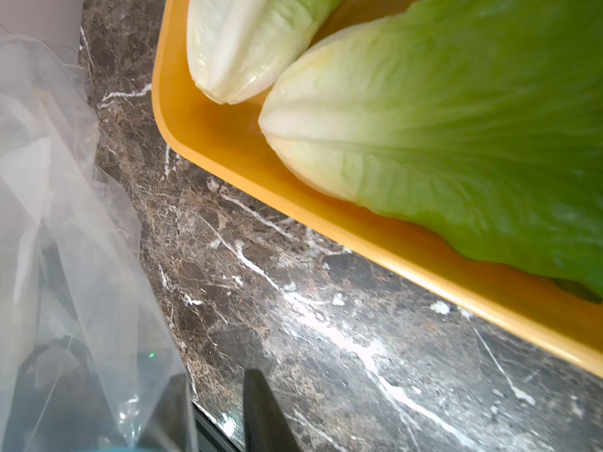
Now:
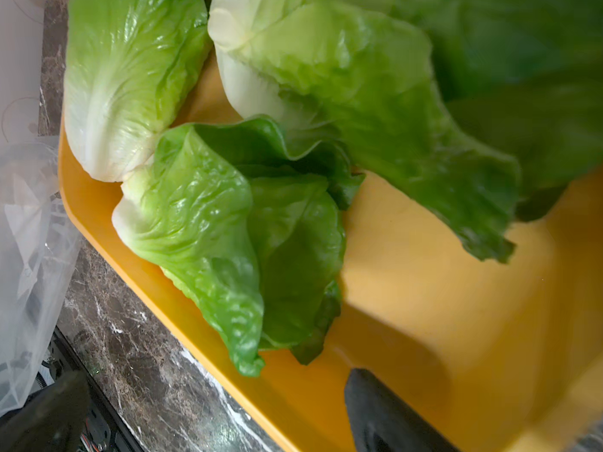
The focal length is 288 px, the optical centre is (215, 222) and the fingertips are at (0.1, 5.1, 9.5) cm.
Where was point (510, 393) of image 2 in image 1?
out of view
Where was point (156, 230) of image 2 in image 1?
[447, 94]
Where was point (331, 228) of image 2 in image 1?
out of view
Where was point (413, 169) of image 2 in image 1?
out of view
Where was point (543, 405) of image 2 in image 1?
out of view
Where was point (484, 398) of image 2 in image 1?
out of view
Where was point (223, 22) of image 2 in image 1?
out of view
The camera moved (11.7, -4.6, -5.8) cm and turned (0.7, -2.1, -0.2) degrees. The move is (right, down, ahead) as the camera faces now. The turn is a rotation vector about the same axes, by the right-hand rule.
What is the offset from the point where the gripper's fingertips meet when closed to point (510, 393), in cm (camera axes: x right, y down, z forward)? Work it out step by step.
Match in image 1: out of view, so can't triangulate
Depth ≈ 10.3 cm
Right of the camera ≈ 10.6 cm
Down from the camera ≈ 5.7 cm
Offset = (right, down, depth) - fingertips = (10.6, 5.7, 10.3) - (0.1, 5.1, 9.5) = (10.5, 0.6, 0.8) cm
Would closing now pinch that exact spot? no
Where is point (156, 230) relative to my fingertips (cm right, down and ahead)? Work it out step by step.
Match in image 1: (447, 94)
Lens distortion: small
Corrected for the turn = (447, 94) rotated by (-0.7, 2.1, 0.2) degrees = (464, 95)
Shift in x = 464 - 156 = 308 px
Pixels from centre = 464 - 215 = 249 px
Depth = (focal length · move right - pixels from centre · move ahead) / shift = (288 · 11.7 - 249 · (-5.8)) / 308 = (3369.6 - (-1444.2)) / 308 = 4813.8 / 308 = 15.6 cm
Right of the camera = (x - centre x) · depth / focal length = (156 - 215) · 15.6 / 288 = -3.2 cm
Down from the camera = (y - centre y) · depth / focal length = (230 - 222) · 15.6 / 288 = 0.4 cm
Offset = (right, down, depth) - fingertips = (-3.2, 0.4, 15.6) - (0.1, 5.1, 9.5) = (-3.3, -4.7, 6.1) cm
Would closing now pinch that exact spot? no
